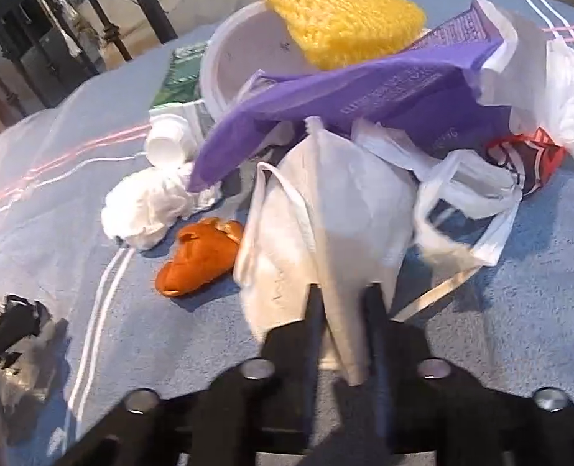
Find the difference in distance from the camera, the white bowl at x=245, y=62 versus the yellow sponge at x=339, y=12. Report lengths in mm.
Answer: 52 millimeters
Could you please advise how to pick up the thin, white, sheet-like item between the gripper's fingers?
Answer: Pinch it gently
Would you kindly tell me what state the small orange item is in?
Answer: It is crumpled into a small lump.
Roughly how much farther back than the spot at pixel x=456, y=360 is the spot at pixel x=43, y=25 in mm?
Answer: 1225 millimeters
If I drew a straight line from the yellow sponge at x=339, y=12 to the white bowl at x=245, y=62, how long would it be in mm?
Answer: 69 millimeters
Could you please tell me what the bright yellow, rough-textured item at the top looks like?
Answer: A yellow sponge
